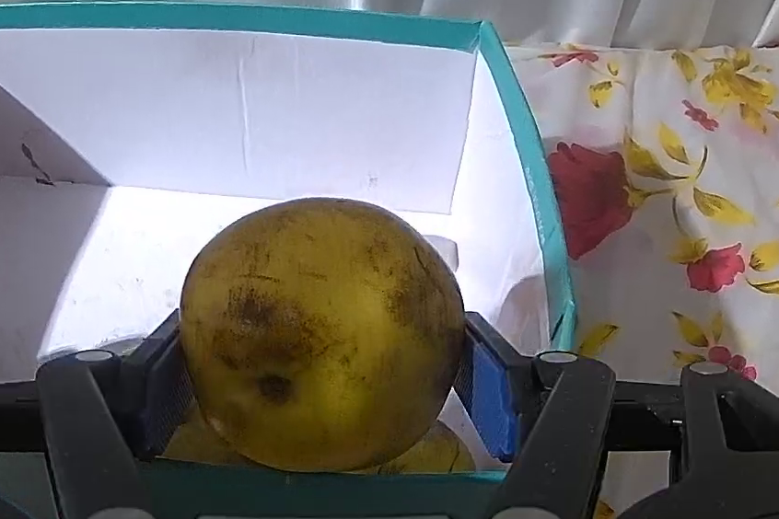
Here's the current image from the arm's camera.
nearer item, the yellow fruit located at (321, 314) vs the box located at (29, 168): yellow fruit
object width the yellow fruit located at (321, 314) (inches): 1.9
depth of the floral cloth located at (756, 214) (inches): 13.2
